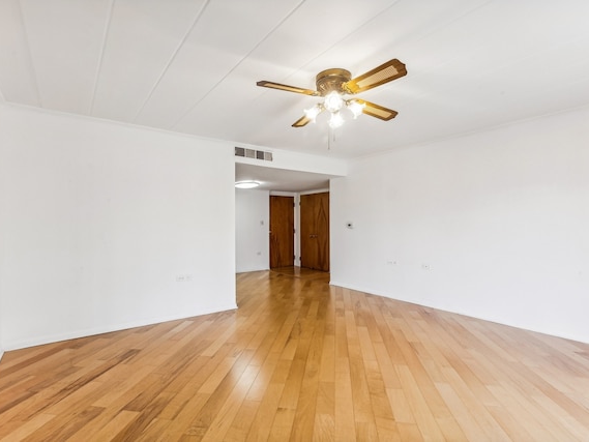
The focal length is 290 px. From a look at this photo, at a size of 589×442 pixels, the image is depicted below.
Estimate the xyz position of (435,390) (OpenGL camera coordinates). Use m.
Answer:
(1.06, -1.28, -2.18)

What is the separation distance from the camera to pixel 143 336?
3.21 m

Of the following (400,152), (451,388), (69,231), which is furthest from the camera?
(400,152)

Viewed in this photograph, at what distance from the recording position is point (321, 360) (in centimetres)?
265

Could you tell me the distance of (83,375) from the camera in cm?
239

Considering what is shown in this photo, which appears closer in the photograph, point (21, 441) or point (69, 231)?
point (21, 441)

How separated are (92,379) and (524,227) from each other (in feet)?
15.5

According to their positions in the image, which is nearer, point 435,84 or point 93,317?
point 435,84

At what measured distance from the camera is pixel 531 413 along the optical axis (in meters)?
1.91

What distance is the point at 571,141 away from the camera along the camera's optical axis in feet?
10.5

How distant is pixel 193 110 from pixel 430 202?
11.6ft

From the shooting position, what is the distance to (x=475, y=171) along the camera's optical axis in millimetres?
3912

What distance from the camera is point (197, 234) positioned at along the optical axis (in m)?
4.00

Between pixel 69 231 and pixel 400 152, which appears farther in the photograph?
pixel 400 152

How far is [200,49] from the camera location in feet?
6.50

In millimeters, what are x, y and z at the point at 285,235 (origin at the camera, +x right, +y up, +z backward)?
(-259, -408, -8163)

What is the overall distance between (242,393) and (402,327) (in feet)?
7.11

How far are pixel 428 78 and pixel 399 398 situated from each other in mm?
2501

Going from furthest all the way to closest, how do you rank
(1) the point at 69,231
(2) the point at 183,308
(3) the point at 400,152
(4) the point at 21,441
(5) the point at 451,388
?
(3) the point at 400,152
(2) the point at 183,308
(1) the point at 69,231
(5) the point at 451,388
(4) the point at 21,441

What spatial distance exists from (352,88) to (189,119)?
2.05 metres

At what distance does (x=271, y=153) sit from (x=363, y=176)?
1.82 meters

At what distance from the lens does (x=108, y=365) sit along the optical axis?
2551 millimetres

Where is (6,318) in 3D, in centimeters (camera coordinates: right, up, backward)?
(-283, -96, -283)
